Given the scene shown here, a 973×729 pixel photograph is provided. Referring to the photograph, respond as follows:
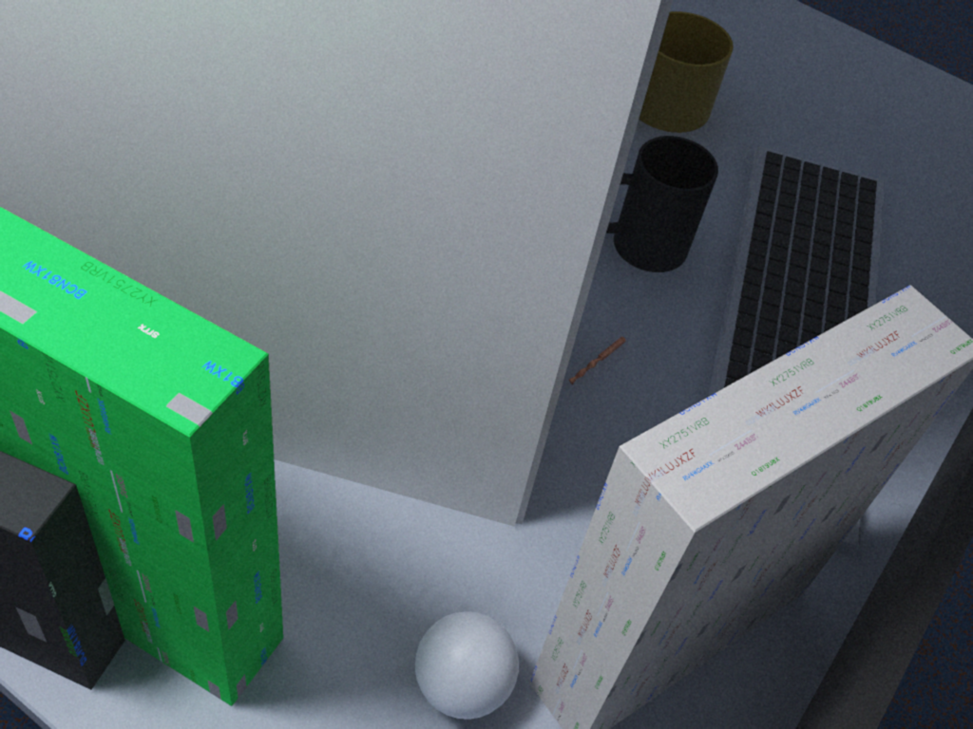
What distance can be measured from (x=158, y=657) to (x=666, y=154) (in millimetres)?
589

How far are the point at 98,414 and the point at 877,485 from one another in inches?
17.95

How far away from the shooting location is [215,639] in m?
0.637

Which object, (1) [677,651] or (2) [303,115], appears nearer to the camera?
(2) [303,115]

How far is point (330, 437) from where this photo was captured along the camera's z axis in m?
0.789

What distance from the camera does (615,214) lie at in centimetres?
104.3

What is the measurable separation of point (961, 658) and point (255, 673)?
1471 mm

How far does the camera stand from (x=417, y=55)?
1.719ft

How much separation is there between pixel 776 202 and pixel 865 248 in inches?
3.64

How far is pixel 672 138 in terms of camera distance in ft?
3.165

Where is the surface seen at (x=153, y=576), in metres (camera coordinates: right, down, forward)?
(-0.186, 0.118, 0.618)

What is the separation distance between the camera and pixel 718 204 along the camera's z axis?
1.068 m

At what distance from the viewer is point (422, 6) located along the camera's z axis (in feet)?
1.651

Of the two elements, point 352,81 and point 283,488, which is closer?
point 352,81

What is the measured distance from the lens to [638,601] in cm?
57.0

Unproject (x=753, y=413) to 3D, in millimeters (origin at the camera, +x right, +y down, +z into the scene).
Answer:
(131, 24, 545)

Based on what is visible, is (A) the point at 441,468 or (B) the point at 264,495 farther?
(A) the point at 441,468
